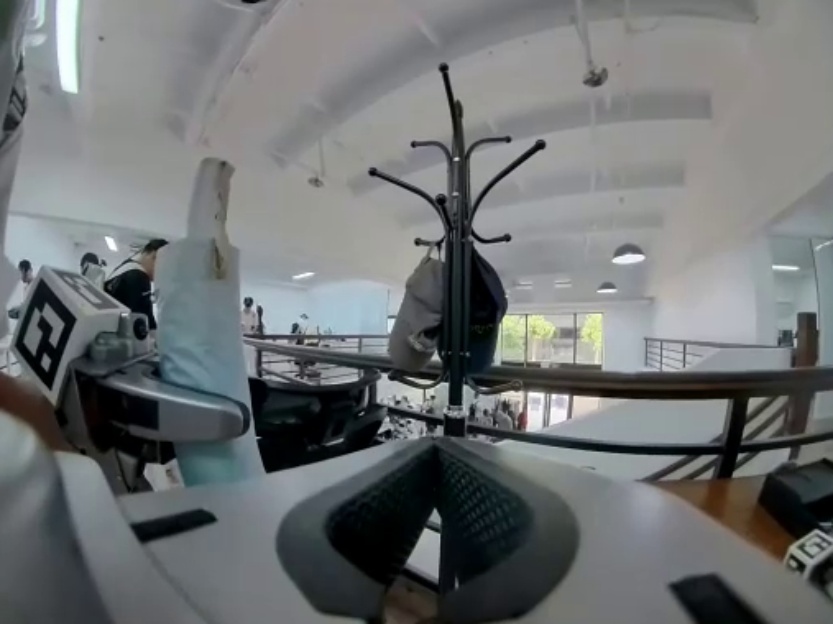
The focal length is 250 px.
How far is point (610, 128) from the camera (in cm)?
222.8
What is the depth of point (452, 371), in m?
0.514
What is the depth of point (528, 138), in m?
2.782
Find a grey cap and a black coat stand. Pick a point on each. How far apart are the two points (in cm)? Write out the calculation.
Grey cap: pixel (418, 324), depth ≈ 51.4 cm
Black coat stand: pixel (454, 207), depth ≈ 50.8 cm
Gap across the image ≈ 26.4 cm
Depth gap = 51.4 - 50.8 = 0.6 cm
Straight-line distance = √(gap across the image² + depth gap²) = √(26.4² + 0.6²) = 26.4 cm
